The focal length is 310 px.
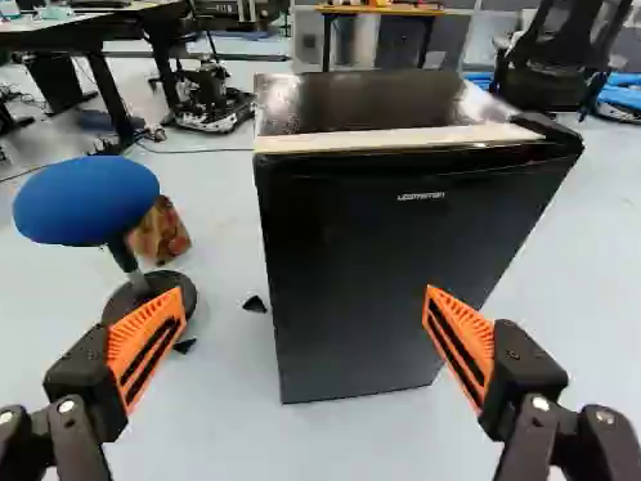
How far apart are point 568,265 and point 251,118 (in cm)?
226.4

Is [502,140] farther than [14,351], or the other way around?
[14,351]

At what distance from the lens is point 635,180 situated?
195.3cm

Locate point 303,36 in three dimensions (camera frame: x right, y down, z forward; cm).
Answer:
(-17.5, -205.8, 300.4)

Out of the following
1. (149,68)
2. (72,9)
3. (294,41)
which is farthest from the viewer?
(149,68)

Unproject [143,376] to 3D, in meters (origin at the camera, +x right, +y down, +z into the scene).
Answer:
(-0.081, 0.062, 0.138)

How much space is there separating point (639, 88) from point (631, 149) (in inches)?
38.89

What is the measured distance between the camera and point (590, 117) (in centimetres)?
268.7

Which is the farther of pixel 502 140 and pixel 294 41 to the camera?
pixel 294 41

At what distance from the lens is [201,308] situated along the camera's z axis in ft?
3.81

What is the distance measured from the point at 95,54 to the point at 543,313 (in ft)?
8.01

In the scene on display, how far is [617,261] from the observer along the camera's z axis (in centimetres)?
143.7

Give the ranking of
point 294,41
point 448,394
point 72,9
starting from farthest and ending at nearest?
point 294,41, point 72,9, point 448,394

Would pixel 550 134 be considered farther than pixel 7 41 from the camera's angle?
No

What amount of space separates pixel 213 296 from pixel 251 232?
394 mm

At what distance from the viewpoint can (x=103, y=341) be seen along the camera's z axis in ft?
0.39

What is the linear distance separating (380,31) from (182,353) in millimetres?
3114

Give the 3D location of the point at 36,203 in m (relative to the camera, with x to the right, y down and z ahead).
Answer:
(-0.596, -0.077, 0.600)

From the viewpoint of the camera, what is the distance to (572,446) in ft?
0.36

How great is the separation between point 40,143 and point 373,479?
293.8 centimetres

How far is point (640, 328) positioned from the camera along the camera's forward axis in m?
1.19

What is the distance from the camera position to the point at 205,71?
2.07 metres

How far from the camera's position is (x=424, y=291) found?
625mm
